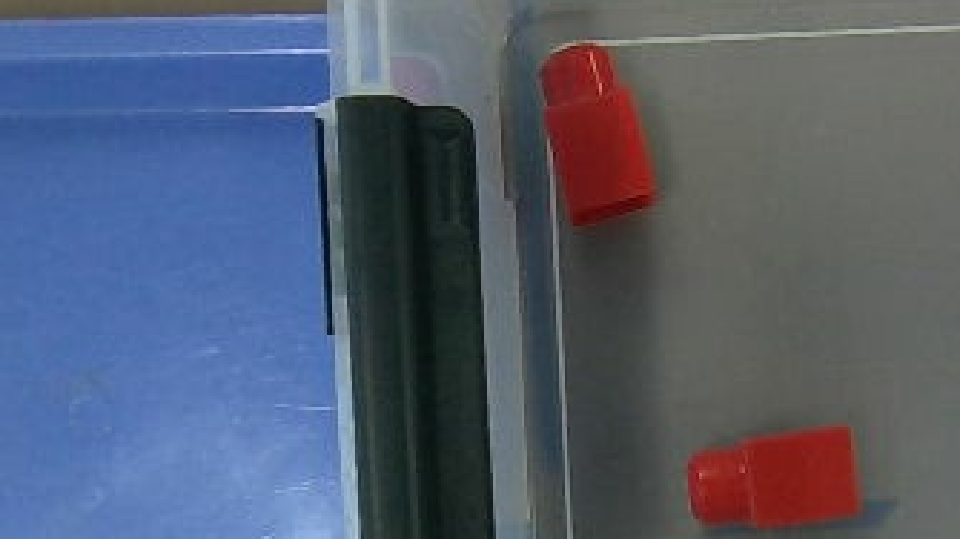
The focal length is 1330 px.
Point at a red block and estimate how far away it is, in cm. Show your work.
Location: (775, 480)
Edge pixels: (688, 494), (855, 470)
Span in pixels = √((855 - 688)² + (494 - 470)²) = 169 px
Actual span ≈ 5.9 cm
Depth = focal length · actual span / span in pixels = 1330 · 5.9 / 169 = 46.4 cm
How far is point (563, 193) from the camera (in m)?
0.464
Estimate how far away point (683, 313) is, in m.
0.489
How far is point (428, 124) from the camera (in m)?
0.323
